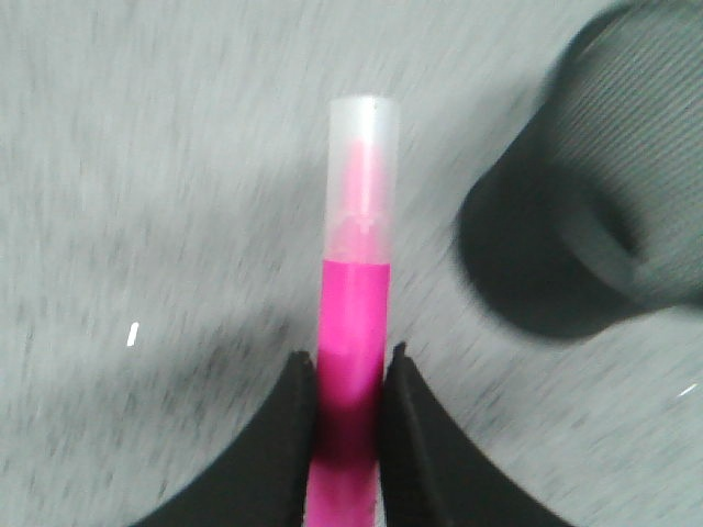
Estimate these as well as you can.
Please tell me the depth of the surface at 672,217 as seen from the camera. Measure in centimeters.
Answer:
Around 19 cm.
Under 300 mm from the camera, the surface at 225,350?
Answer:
Yes
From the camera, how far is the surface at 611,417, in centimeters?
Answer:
The depth is 22 cm.
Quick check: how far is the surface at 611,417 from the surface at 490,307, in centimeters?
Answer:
About 6 cm, straight-line.
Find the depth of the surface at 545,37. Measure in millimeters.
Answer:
I'd estimate 272 mm.
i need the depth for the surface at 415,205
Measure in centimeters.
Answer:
I'd say 24 cm.
